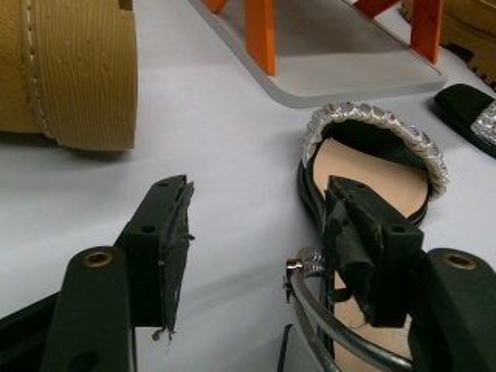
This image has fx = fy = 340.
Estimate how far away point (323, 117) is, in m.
0.210
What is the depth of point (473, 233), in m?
0.231
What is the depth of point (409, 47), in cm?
40.5
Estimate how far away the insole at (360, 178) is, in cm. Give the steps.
Real size ≈ 7.5 cm
Opposite edges: (315, 162), (425, 201)
Apparent size = √((425 − 315)² + (201 − 162)²) = 117 px
Distance from the camera = focal length × real size ÷ apparent size = 340 × 7.5 ÷ 117 = 21.8 cm
